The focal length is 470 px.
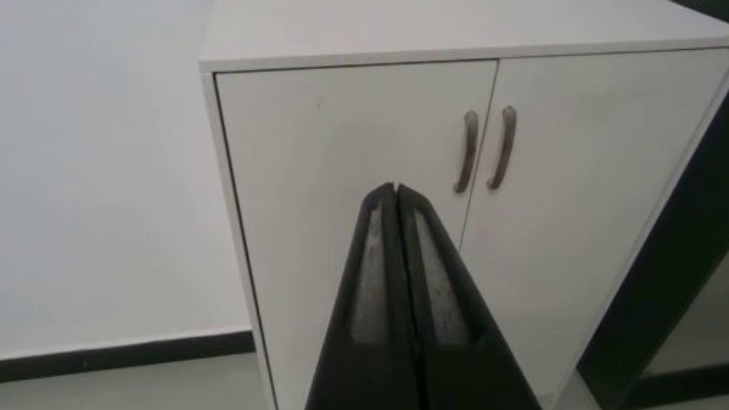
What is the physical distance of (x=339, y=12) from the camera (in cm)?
36.8

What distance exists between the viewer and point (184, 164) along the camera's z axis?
0.563 metres

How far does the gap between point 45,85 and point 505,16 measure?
452mm

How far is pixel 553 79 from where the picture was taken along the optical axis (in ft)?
1.113

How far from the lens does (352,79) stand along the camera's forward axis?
306mm

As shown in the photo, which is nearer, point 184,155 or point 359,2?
point 359,2

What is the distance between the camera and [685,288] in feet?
1.808

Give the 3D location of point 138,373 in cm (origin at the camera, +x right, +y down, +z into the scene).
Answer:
(-36.7, 27.3, 75.1)

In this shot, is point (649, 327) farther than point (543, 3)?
Yes

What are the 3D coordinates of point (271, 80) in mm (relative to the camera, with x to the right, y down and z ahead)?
(-57, -76, 294)

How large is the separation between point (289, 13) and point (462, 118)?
0.502 ft

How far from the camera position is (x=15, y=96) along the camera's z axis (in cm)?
48.5

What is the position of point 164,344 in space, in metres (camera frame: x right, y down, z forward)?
(-0.319, 0.223, 0.740)

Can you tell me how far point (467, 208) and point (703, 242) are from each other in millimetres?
315

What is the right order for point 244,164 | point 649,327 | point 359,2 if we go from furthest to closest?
1. point 649,327
2. point 359,2
3. point 244,164

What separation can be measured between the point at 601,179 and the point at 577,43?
13.6 cm

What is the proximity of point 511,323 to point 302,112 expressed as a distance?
350mm

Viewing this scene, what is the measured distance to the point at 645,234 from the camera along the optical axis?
468 mm

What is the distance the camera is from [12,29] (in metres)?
0.450

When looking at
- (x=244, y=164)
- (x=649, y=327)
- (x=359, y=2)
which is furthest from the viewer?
(x=649, y=327)

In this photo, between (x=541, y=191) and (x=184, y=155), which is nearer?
(x=541, y=191)

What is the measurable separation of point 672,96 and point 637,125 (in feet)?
0.100

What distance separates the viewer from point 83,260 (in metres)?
0.624
